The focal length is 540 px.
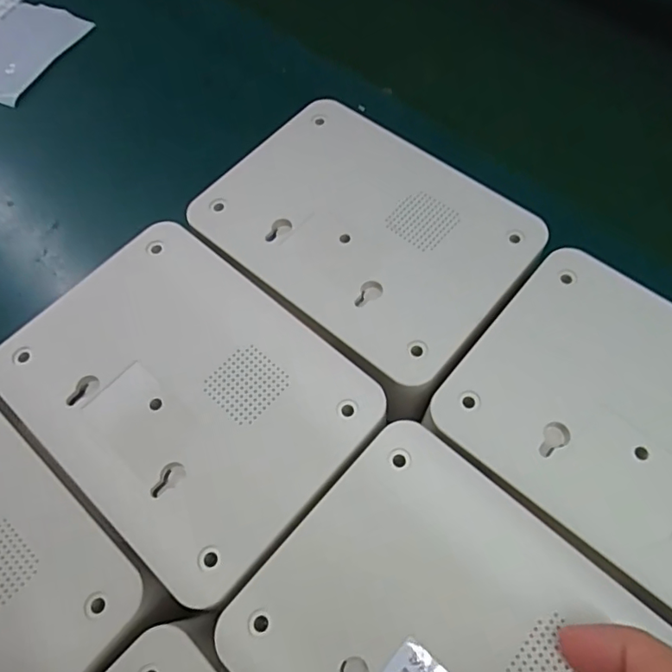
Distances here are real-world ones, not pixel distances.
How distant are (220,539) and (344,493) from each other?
1.82 inches

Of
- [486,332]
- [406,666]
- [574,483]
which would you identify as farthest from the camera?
[486,332]

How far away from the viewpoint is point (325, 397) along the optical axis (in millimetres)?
208

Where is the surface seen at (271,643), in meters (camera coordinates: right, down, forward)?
(-0.021, 0.100, 0.173)

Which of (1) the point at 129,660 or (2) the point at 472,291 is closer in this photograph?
(1) the point at 129,660

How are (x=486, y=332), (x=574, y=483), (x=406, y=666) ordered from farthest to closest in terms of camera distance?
(x=486, y=332) → (x=574, y=483) → (x=406, y=666)

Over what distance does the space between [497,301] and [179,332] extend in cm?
13.4

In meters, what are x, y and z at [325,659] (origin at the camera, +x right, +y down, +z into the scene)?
(-0.003, 0.103, 0.171)

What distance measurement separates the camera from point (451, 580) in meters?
0.18

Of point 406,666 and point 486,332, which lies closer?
point 406,666

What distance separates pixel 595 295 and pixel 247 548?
169 mm

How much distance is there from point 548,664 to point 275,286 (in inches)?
6.59

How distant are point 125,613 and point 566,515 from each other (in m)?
0.15

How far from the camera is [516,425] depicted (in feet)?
0.66

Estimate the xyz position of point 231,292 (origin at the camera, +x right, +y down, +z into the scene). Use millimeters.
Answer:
(-45, -19, 230)

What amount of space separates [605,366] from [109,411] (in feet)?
0.64

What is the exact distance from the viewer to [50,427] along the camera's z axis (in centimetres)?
20.6

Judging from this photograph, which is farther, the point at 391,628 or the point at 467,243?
the point at 467,243

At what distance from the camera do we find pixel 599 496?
0.614ft

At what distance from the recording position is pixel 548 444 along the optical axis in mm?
197

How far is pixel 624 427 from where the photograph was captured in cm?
19.7

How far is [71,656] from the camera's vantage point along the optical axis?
17.4 centimetres

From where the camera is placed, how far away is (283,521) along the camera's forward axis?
0.623 ft
